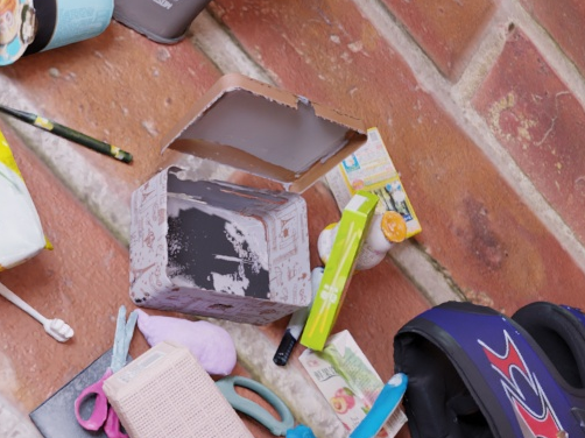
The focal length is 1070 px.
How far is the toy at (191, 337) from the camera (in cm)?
104.6
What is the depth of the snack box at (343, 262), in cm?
111.5
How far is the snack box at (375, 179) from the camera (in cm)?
126.8
